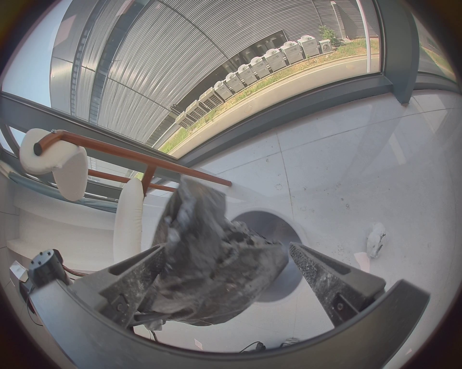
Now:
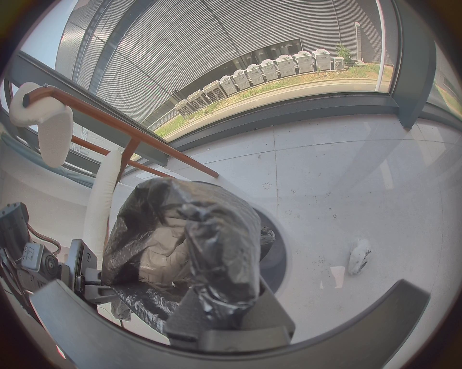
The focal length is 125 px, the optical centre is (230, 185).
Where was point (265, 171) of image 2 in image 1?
[275, 172]
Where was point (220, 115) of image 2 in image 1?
[223, 125]
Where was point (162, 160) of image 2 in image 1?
[175, 176]
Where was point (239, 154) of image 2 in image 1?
[247, 161]
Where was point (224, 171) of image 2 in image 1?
[236, 178]
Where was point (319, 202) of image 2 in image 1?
[331, 195]
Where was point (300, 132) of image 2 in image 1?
[302, 130]
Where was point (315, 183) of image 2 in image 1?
[324, 176]
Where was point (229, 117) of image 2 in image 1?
[231, 126]
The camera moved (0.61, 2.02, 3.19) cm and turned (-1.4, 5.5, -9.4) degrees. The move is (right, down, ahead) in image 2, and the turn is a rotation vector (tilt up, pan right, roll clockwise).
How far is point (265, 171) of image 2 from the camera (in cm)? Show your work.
In image 1: (275, 172)
Lens distortion: small
Without the rotation = (275, 172) rotated by (1.4, -5.5, 9.4) degrees = (264, 176)
Disparity in y = 176 − 171 = 5 px, too small to triangulate
Depth by eye ≈ 49.2 cm
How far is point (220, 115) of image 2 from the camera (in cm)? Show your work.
In image 1: (223, 125)
Lens distortion: too large to triangulate
Depth by eye ≈ 62.2 cm
